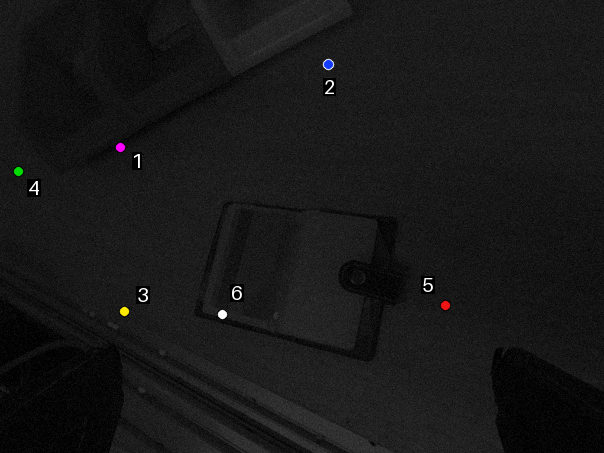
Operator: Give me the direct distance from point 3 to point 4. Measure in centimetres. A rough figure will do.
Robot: 31 cm
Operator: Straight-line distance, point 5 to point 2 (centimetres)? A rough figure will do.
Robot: 23 cm
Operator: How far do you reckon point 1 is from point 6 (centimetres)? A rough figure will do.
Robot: 25 cm
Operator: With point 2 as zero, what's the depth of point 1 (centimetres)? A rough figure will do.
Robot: 10 cm
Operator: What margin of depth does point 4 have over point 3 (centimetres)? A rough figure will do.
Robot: 15 cm
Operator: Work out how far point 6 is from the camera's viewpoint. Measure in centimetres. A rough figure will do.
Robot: 32 cm
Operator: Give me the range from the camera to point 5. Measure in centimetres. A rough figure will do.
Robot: 26 cm
